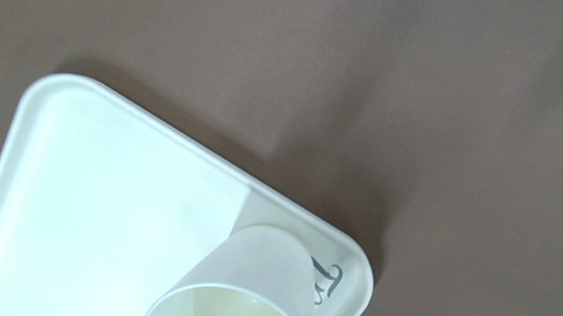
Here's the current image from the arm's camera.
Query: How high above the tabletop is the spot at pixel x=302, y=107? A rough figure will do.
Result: Roughly 0 centimeters.
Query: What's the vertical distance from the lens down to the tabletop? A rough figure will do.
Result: Roughly 24 centimeters.
